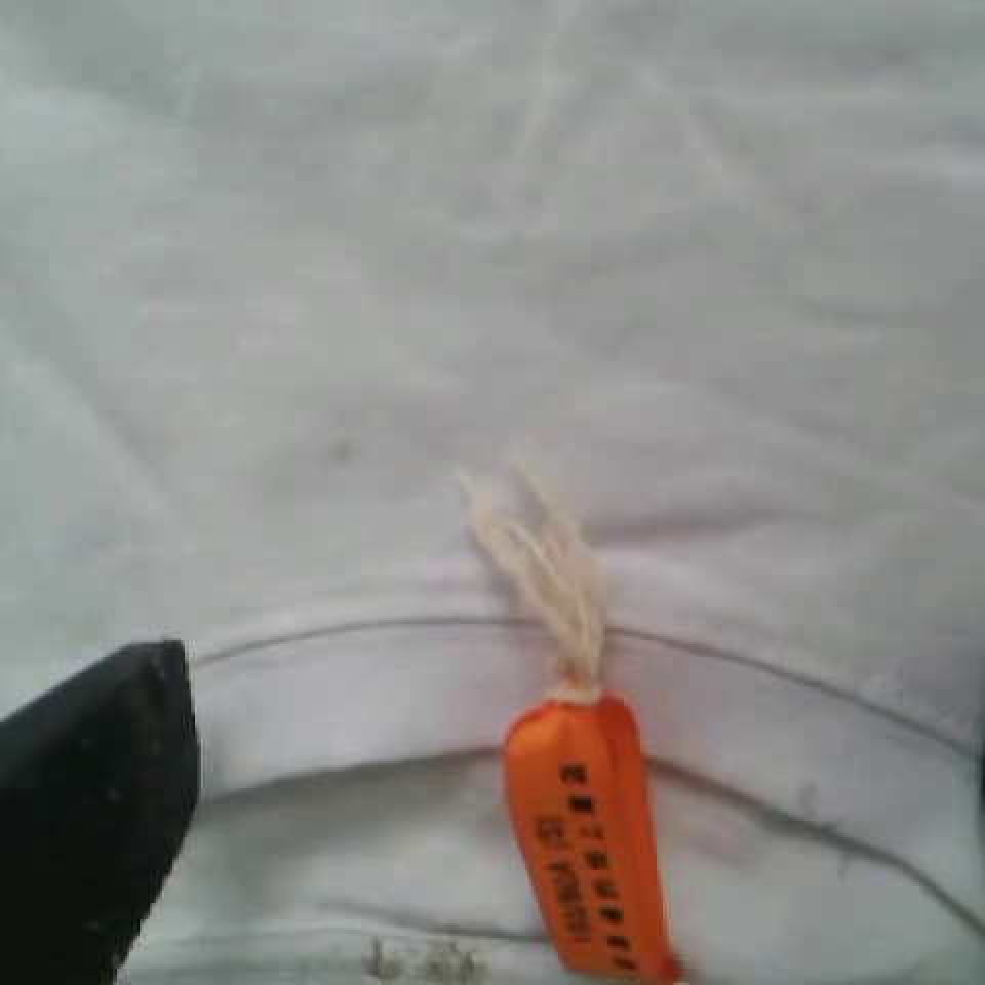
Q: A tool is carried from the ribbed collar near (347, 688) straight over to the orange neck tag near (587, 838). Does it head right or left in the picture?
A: Right
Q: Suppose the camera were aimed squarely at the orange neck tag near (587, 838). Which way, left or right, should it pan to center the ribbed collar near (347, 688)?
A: Left
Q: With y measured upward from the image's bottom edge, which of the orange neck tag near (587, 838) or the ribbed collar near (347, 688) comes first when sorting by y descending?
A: The ribbed collar
